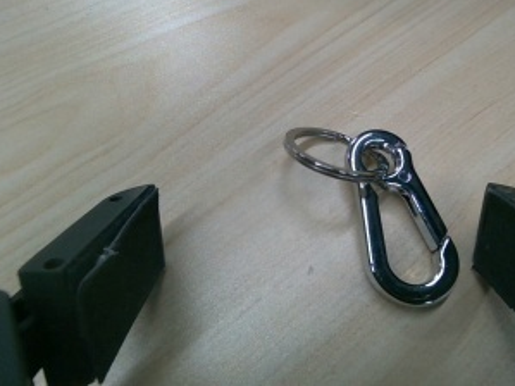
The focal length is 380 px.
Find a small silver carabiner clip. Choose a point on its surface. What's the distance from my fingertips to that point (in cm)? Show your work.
Where the fingertips would meet: at (314, 204), depth: about 11.4 cm
Small silver carabiner clip: at (397, 181), depth: about 10.4 cm
Forward = object depth - fingertip depth = 10.4 - 11.4 = -1.0 cm
Right of the fingertips: about 2.2 cm
Down from the fingertips: about -0.7 cm
Straight-line distance = sqrt(forward^2 + right^2 + down^2) = sqrt((-1.0)^2 + 2.2^2 + (-0.7)^2) = 2.5 cm
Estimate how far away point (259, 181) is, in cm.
11.1
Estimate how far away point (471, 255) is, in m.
0.10
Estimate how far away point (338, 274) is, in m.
0.10
